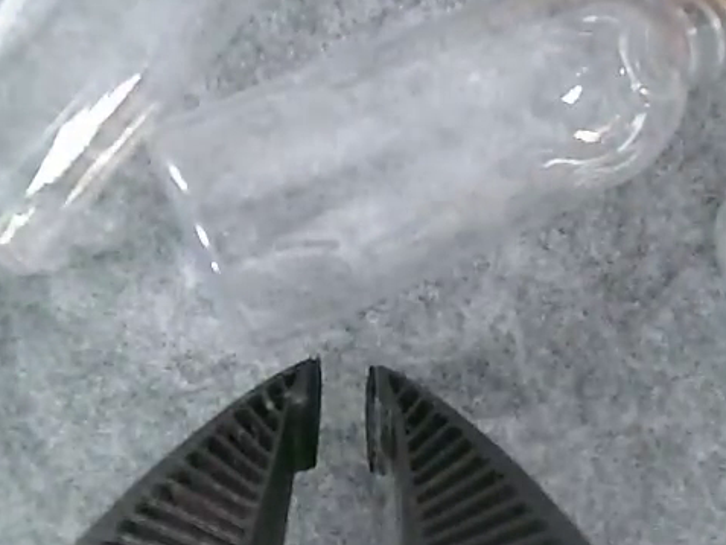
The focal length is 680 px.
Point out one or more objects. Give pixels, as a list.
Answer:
- clear plastic bottle (428, 137)

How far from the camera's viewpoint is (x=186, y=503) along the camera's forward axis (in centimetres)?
9.5

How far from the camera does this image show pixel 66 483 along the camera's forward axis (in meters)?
0.132

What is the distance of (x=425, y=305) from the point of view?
144 mm

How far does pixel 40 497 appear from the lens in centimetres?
13.1

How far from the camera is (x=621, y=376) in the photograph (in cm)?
14.8

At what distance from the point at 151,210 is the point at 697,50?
0.125m

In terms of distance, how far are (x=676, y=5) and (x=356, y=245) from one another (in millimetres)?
92

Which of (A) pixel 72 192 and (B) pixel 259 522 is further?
(A) pixel 72 192

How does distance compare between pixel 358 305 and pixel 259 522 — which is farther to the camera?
pixel 358 305

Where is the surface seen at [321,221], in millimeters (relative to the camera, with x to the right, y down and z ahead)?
(-8, -10, 140)

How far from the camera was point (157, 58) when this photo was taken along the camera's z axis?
0.141 metres

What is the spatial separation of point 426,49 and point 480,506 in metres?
0.096

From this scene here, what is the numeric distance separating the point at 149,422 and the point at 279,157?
0.058 meters

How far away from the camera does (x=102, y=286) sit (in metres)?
0.136

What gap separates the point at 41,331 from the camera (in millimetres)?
133

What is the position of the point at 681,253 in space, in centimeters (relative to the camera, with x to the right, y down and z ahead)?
(7.2, -0.4, 15.2)
